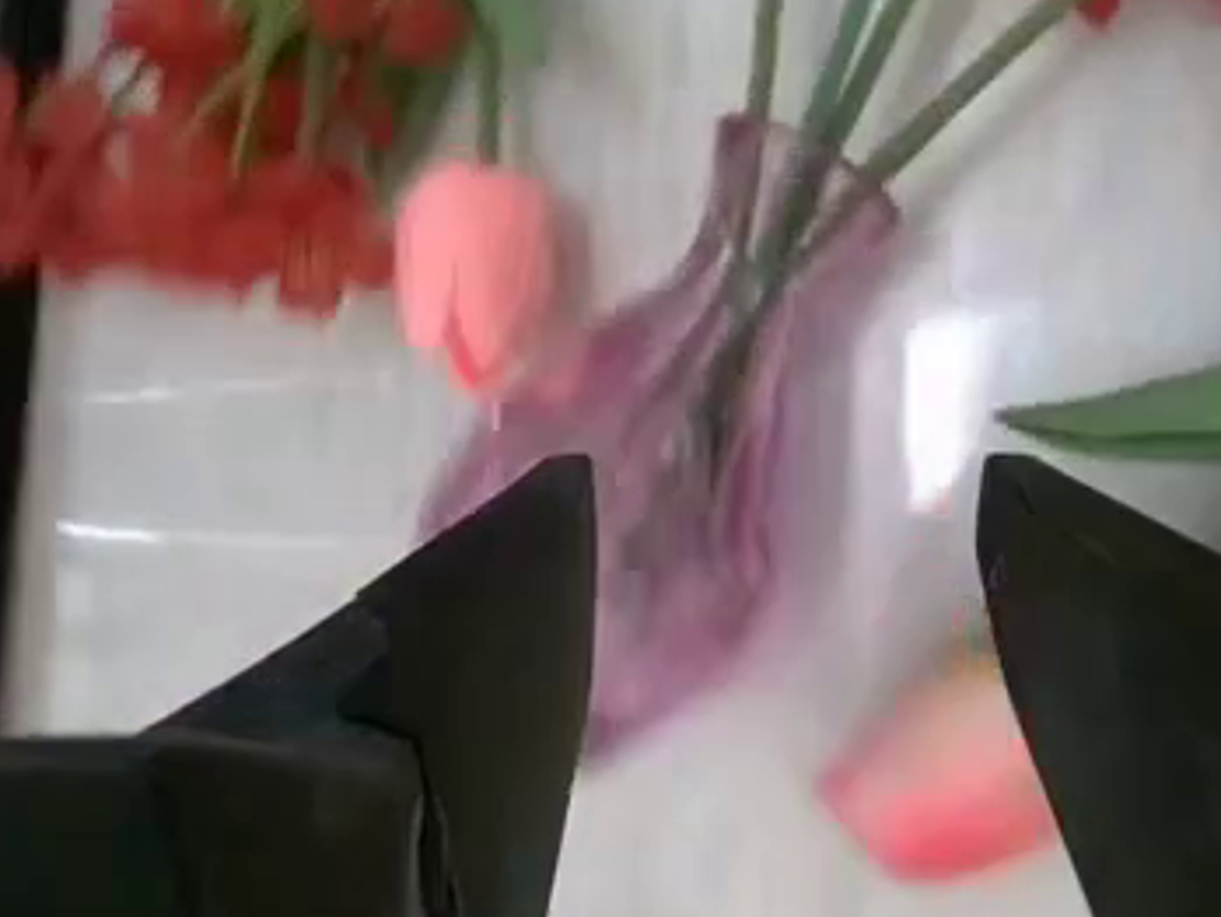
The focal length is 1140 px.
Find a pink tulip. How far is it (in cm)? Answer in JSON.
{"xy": [481, 211], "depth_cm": 22.0}
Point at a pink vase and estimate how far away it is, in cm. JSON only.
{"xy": [659, 397], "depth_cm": 21.8}
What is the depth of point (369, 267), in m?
0.231
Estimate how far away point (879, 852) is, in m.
0.174
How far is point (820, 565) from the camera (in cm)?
21.3
